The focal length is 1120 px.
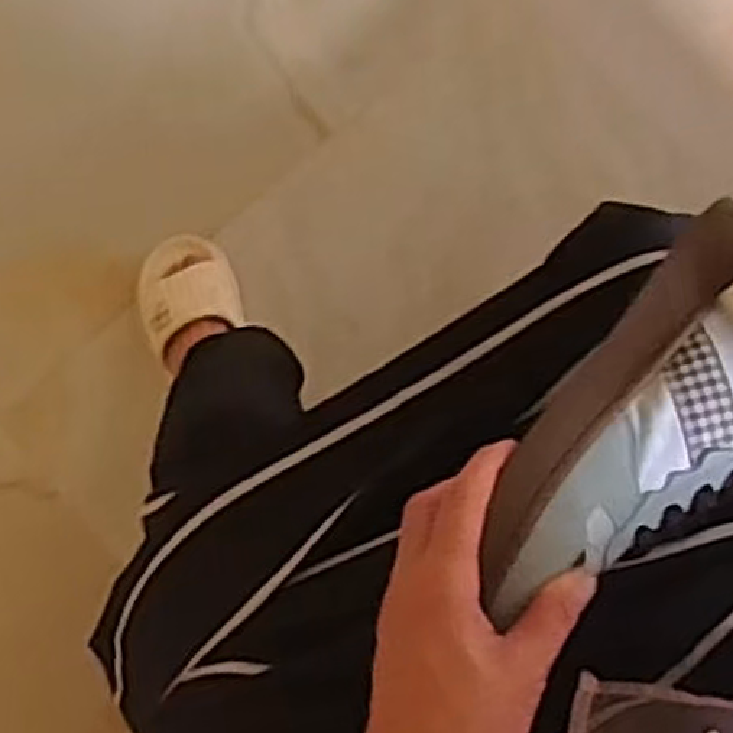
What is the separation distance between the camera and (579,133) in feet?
4.480

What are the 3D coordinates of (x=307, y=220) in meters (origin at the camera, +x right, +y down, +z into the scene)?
(-0.066, -0.173, 1.326)

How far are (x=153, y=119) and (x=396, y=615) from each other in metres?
0.983

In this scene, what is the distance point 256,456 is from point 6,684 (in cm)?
71.1

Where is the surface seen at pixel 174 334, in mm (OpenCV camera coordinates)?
(-204, -35, 1231)

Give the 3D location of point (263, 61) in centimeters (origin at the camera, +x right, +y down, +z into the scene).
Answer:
(-12.1, -37.2, 136.9)

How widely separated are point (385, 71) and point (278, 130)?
0.153m

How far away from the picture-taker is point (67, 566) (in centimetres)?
128.2

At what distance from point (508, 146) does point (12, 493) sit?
707 mm

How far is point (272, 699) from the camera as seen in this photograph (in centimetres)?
61.9

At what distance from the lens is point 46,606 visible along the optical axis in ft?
4.172

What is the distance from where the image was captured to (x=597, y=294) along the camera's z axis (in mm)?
655

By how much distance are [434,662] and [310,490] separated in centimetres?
21.4

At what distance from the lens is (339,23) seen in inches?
54.27

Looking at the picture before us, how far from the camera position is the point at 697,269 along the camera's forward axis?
1.751 ft

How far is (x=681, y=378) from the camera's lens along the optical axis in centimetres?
52.2

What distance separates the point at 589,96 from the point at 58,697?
36.93 inches

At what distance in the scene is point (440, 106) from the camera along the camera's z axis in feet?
4.507
